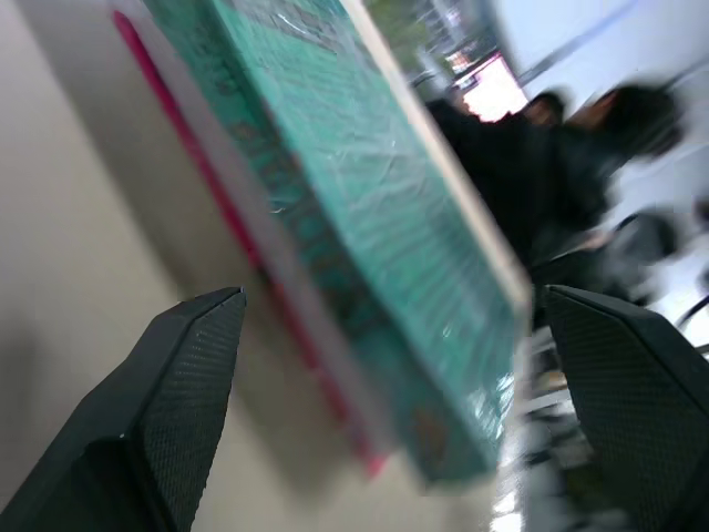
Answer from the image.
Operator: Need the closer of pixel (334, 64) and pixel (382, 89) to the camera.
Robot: pixel (334, 64)
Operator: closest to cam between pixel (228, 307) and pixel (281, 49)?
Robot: pixel (228, 307)
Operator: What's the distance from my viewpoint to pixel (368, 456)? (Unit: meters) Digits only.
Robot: 0.175
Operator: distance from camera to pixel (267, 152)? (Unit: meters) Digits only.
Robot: 0.147
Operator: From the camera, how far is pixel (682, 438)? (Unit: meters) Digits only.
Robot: 0.061
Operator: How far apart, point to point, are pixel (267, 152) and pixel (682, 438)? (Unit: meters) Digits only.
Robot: 0.131
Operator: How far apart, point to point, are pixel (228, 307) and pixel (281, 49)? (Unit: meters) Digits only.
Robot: 0.126
